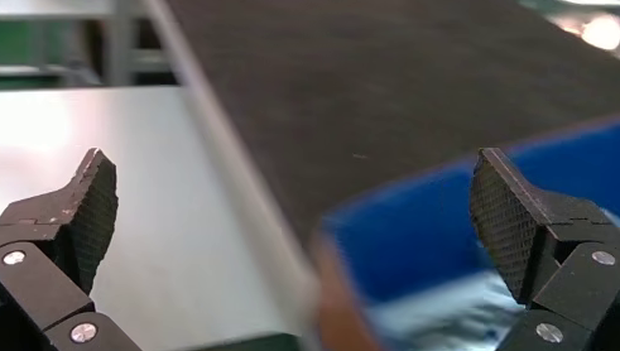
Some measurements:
**Pick the nearer of pixel (87, 42) and pixel (283, 147). Return JSON.**
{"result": "pixel (283, 147)"}

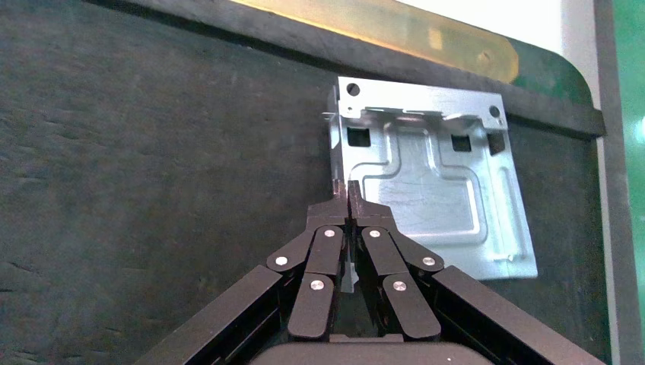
**Pick the nearer of pixel (94, 67) and pixel (528, 201). Return JSON.**
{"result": "pixel (94, 67)"}

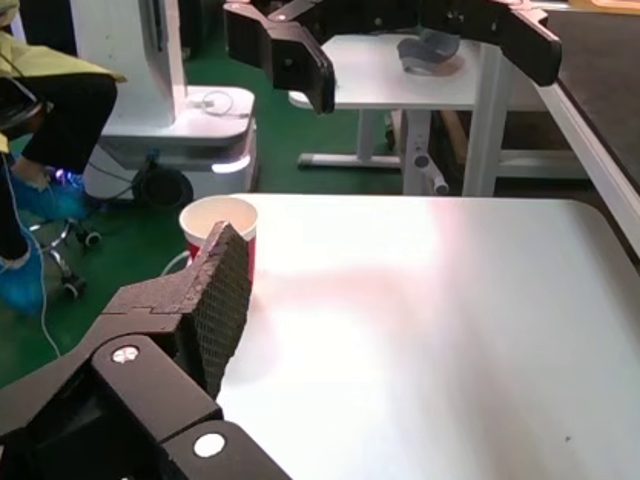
**Pick the nearer of pixel (468, 367) and pixel (281, 184). Return JSON.**
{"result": "pixel (468, 367)"}

